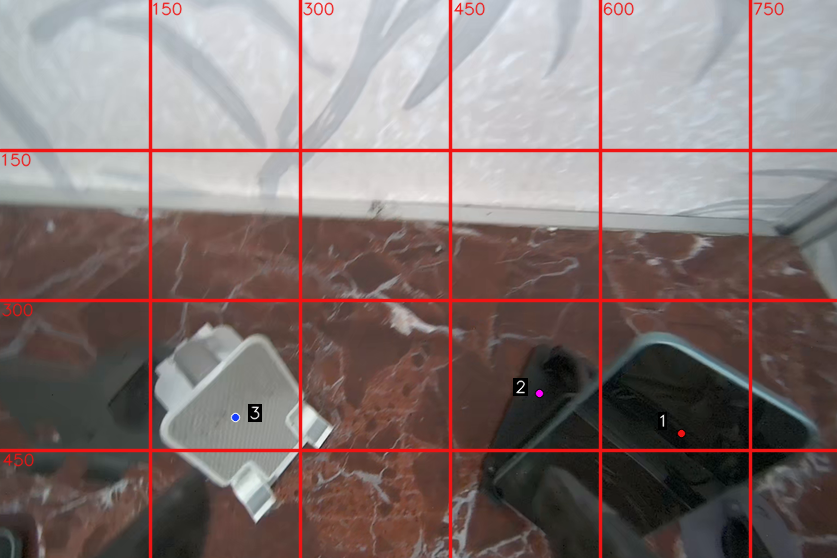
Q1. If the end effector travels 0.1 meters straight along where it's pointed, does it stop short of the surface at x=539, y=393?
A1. yep

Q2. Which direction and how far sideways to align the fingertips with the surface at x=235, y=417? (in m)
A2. left: 0.073 meters

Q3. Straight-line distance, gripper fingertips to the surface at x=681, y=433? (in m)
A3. 0.164 meters

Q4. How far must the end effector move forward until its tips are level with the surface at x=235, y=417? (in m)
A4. 0.090 meters

